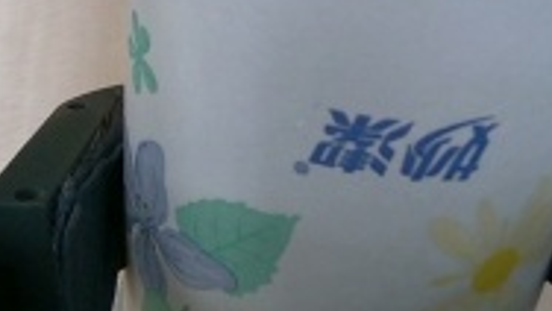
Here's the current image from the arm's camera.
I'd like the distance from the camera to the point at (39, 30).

0.158 m

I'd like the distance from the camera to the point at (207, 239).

0.057 m

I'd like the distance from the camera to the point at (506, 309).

0.061 m

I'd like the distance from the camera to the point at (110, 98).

0.080 m

